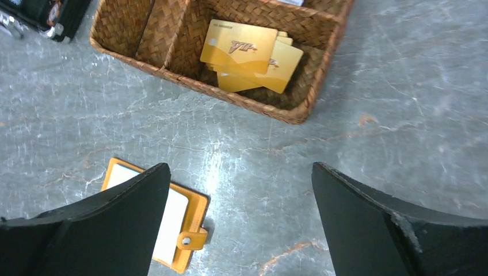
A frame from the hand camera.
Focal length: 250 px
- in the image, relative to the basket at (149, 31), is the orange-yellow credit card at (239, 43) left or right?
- right
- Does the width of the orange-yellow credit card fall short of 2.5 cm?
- no
